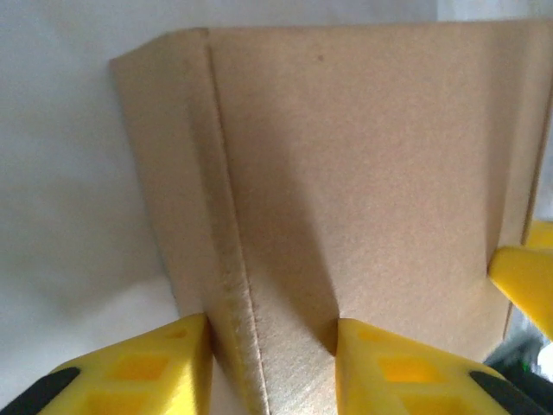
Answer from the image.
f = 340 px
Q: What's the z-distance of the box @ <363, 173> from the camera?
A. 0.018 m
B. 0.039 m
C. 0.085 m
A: C
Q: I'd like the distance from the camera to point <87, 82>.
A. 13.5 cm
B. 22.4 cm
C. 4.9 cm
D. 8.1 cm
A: D
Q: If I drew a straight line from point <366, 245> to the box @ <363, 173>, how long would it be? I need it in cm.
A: 2.1 cm.
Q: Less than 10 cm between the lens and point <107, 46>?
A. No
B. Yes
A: B
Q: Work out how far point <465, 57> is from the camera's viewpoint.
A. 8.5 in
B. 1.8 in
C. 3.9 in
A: C
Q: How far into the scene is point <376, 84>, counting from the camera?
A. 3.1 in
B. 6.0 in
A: A
